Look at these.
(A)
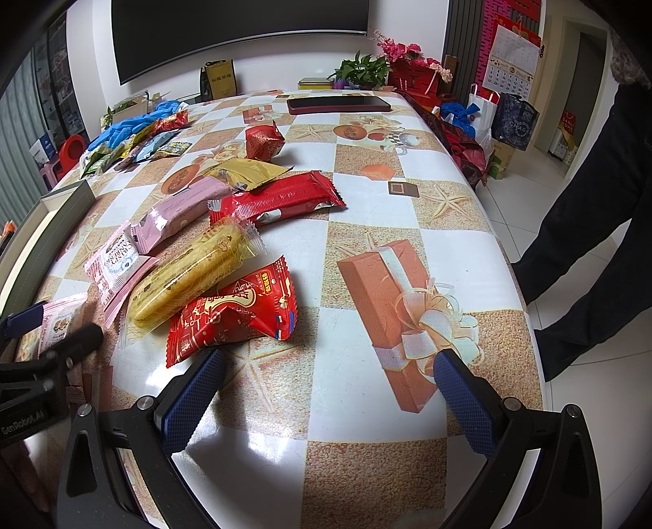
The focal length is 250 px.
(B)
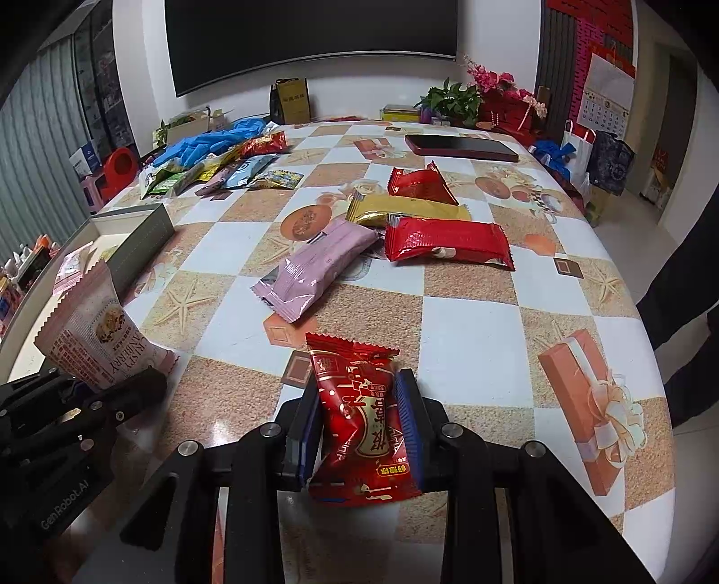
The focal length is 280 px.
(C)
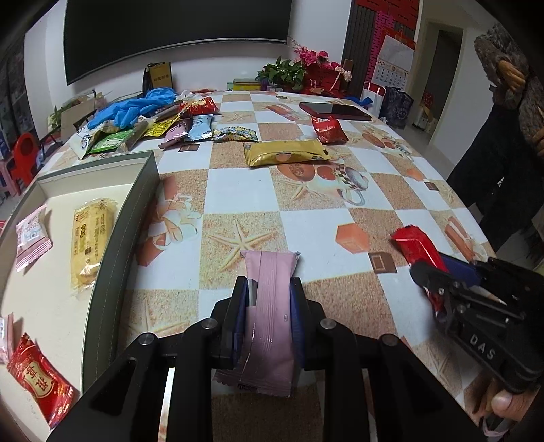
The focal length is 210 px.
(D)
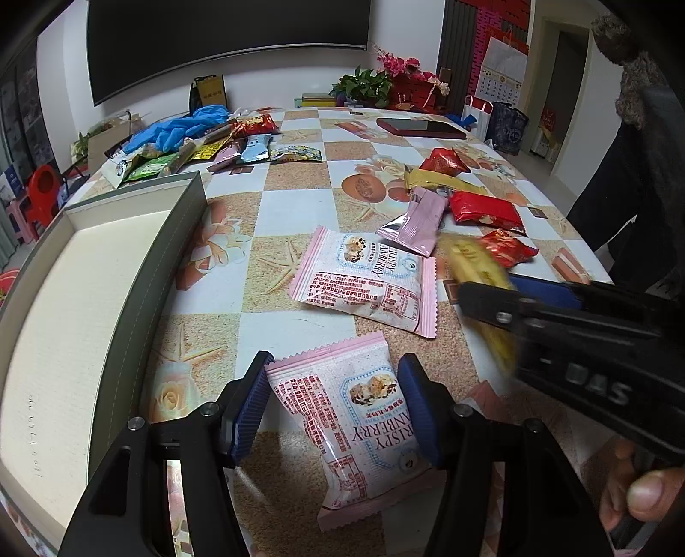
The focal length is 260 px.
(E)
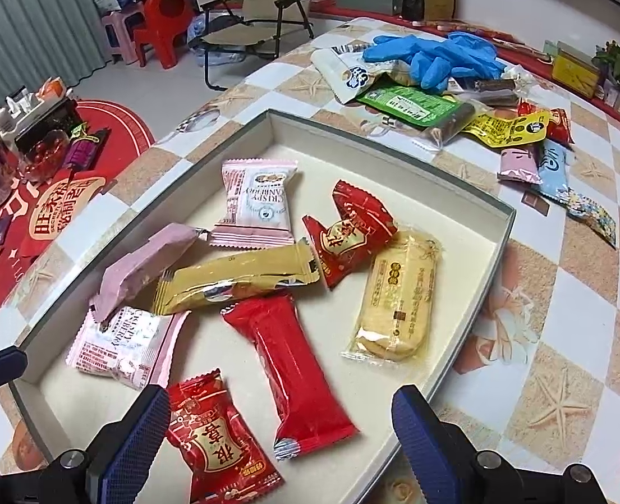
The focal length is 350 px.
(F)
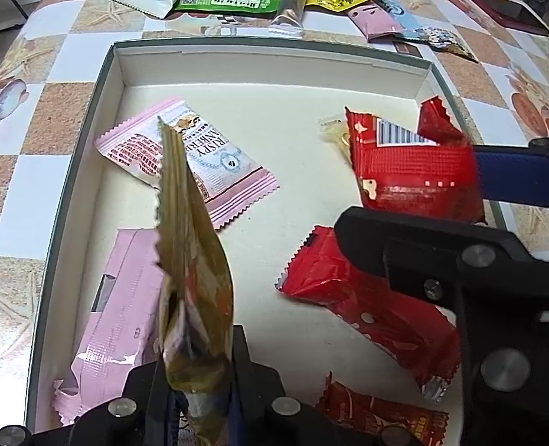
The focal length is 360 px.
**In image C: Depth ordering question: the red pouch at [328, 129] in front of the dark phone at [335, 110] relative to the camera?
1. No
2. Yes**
2

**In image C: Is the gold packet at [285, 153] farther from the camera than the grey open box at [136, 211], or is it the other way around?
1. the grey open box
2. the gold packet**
2

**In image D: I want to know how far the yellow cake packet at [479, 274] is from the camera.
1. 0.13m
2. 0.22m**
1

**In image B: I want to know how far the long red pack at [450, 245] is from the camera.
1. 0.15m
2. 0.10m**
1

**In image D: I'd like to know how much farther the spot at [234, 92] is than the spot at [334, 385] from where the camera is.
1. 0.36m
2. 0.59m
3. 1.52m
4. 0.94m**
4

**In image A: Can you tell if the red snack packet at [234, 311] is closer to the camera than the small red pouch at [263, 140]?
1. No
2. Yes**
2

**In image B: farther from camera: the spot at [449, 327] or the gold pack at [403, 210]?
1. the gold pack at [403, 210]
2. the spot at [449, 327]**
1

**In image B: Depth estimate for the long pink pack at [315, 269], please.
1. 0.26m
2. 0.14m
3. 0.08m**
2

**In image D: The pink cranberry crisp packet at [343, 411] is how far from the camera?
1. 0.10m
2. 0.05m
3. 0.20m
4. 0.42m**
1

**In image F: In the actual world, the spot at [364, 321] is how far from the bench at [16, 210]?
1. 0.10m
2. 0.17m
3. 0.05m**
2

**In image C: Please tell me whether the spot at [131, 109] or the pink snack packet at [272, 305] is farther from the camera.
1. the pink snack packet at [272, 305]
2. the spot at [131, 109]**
2

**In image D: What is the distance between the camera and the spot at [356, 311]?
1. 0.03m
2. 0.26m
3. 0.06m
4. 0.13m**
4

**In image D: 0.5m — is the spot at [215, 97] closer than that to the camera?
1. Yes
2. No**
2

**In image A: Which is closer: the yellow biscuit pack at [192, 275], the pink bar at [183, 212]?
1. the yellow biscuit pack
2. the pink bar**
1

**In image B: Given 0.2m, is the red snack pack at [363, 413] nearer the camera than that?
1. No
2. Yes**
2

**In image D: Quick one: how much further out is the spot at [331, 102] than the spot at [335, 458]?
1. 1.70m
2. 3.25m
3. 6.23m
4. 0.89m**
4

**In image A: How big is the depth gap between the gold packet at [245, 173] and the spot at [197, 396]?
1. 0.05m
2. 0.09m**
2

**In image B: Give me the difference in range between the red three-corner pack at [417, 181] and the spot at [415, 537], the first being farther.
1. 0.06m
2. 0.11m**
2

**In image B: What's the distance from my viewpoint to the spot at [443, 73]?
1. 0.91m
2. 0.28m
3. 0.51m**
1

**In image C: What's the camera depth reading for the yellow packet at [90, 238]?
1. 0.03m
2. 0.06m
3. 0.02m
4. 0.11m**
4

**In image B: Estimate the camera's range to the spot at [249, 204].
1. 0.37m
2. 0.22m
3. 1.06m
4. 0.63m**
2

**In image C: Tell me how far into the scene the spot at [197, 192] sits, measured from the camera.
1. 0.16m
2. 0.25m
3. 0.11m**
1

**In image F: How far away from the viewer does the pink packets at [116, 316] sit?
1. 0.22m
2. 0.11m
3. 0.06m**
2

